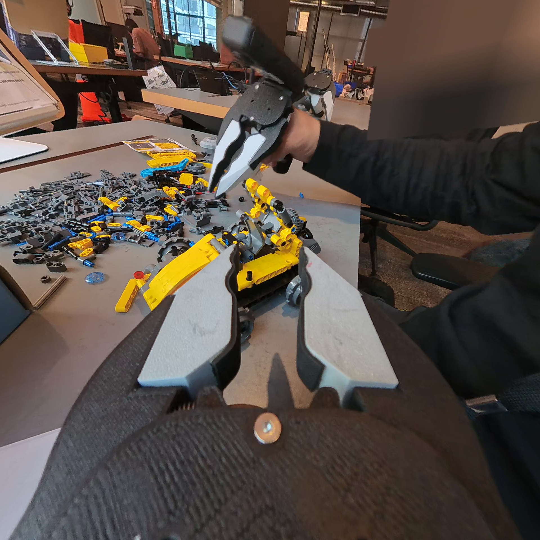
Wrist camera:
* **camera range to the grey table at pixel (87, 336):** 18.4 cm
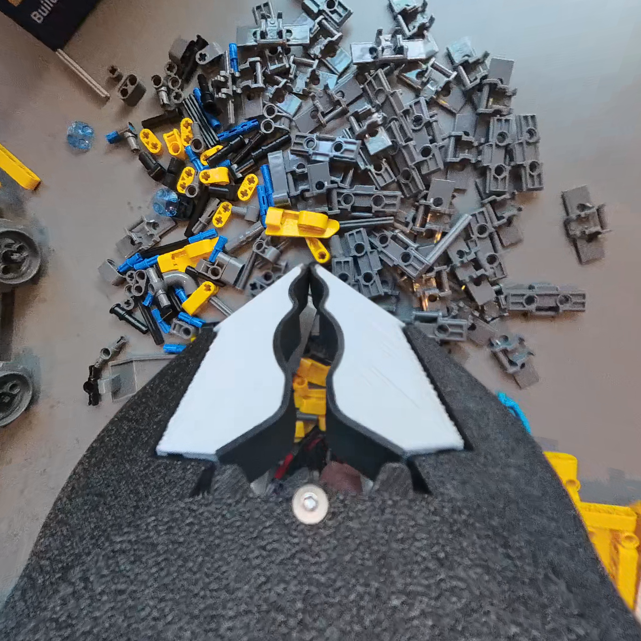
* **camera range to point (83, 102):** 17.7 cm
